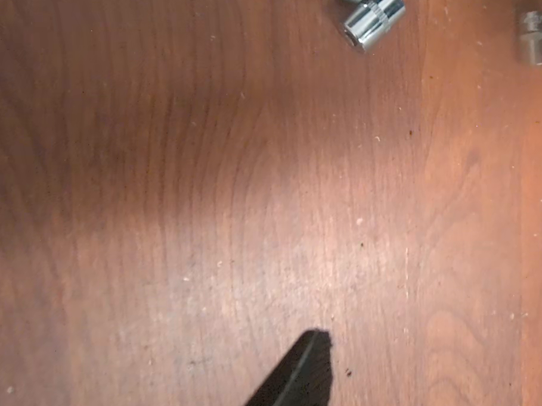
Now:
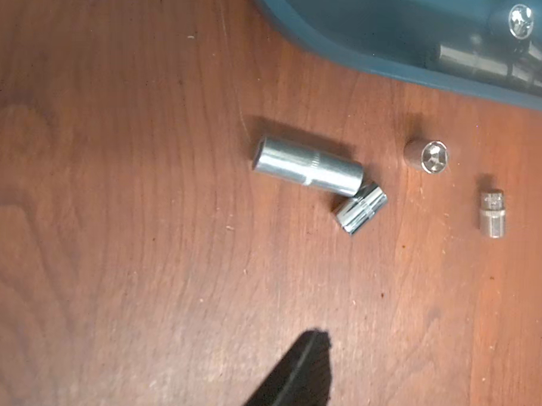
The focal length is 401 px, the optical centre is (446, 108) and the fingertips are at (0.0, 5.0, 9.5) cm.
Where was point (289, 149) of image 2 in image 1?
out of view
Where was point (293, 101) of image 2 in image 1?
out of view
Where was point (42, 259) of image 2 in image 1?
out of view
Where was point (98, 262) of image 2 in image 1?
[56, 70]
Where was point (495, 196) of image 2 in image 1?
[536, 15]
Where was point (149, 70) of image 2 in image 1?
out of view
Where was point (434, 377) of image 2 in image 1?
[479, 229]
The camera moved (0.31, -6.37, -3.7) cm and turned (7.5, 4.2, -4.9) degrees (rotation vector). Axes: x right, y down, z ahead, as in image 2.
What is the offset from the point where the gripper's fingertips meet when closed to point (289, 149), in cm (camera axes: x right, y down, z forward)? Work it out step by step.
Same point in image 1: out of view, so can't triangulate
Estimated depth ≈ 17.9 cm
Right of the camera = (x - centre x) * depth / focal length = (289 - 446) * 17.9 / 401 = -7.0 cm
Down from the camera = (y - centre y) * depth / focal length = (149 - 108) * 17.9 / 401 = 1.8 cm
Offset = (right, down, depth) - fingertips = (-7.0, 1.8, 17.9) - (0.0, 5.0, 9.5) = (-7.0, -3.2, 8.4) cm
If I closed now, would that point be between the fingertips? no
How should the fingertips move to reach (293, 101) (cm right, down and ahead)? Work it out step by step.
Same point in image 1: out of view, so can't triangulate
Estimated depth ≈ 19.5 cm
Right of the camera = (x - centre x) * depth / focal length = (293 - 446) * 19.5 / 401 = -7.4 cm
Down from the camera = (y - centre y) * depth / focal length = (101 - 108) * 19.5 / 401 = -0.3 cm
Offset = (right, down, depth) - fingertips = (-7.4, -0.3, 19.5) - (0.0, 5.0, 9.5) = (-7.4, -5.3, 10.0) cm
If I closed now, would that point be between the fingertips? no
